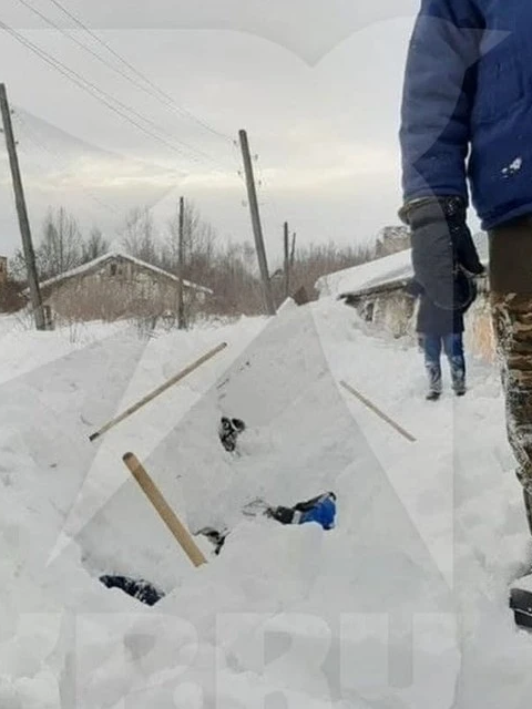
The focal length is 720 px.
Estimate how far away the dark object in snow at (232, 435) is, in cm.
781.2
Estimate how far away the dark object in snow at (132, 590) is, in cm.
377.8
